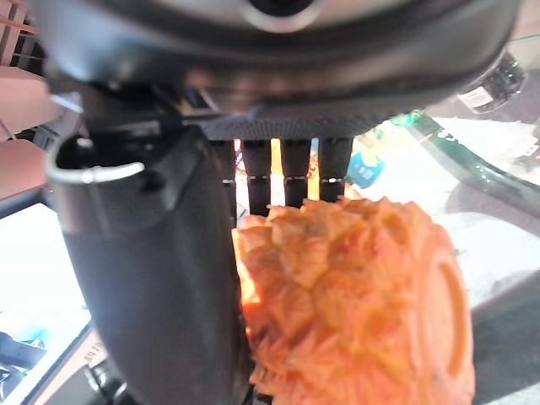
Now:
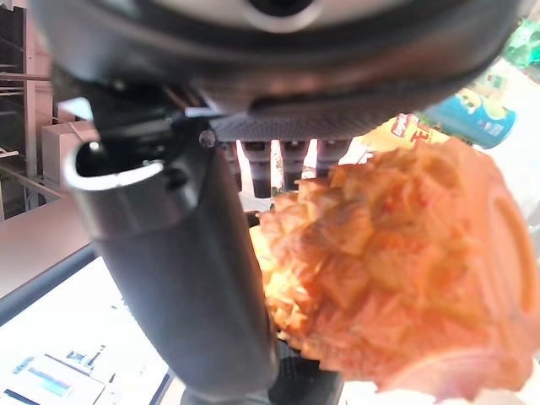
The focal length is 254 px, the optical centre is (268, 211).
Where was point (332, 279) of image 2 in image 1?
moved
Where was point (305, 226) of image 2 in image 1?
moved
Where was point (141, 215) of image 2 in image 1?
moved
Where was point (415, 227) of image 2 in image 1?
moved
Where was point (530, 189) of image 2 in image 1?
hidden
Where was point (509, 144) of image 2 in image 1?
[378, 187]
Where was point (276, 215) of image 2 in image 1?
moved
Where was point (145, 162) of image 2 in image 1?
moved
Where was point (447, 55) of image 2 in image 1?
on the gripper
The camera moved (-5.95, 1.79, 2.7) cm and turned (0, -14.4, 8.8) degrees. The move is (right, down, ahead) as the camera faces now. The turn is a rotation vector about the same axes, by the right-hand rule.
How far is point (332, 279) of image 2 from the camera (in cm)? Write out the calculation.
Same point in image 1: it moved, so can't triangulate
Depth ≈ 8.6 cm
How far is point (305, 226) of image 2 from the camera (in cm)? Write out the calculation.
Same point in image 1: it moved, so can't triangulate
Depth ≈ 10.0 cm
